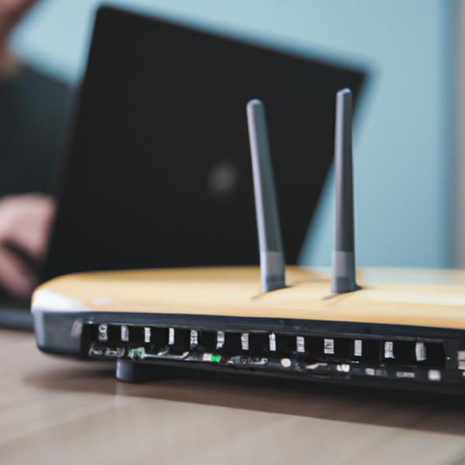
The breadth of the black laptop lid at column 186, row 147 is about 285 millimeters.
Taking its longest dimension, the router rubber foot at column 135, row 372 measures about 24 millimeters.
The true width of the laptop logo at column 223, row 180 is 35 millimeters.
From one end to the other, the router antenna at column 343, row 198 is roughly 101 millimeters.
